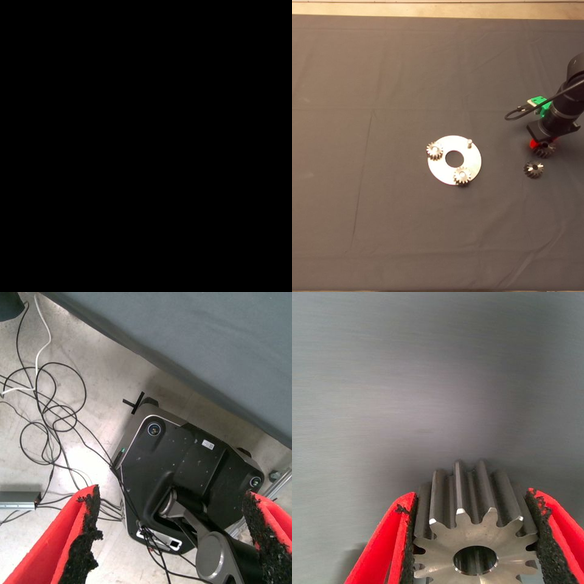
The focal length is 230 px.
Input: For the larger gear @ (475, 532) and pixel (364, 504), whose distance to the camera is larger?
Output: pixel (364, 504)
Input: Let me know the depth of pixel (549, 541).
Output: 0.070 meters
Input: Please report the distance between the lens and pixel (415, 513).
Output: 0.086 meters
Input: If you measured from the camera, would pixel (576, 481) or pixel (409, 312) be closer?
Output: pixel (409, 312)
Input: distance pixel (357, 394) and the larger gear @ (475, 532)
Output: 0.063 meters
